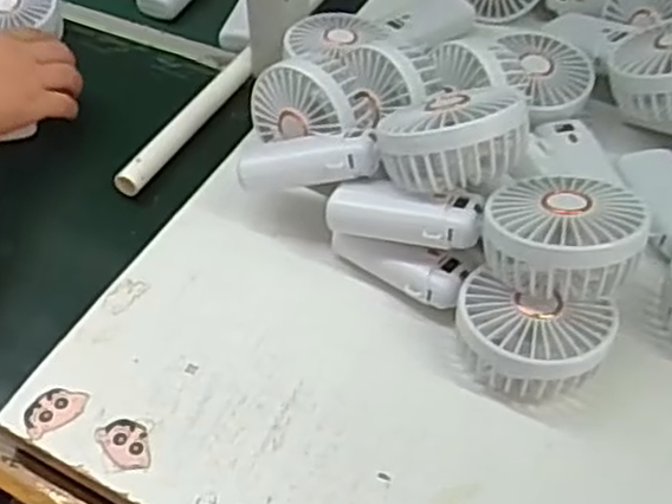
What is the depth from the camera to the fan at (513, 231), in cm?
48.3
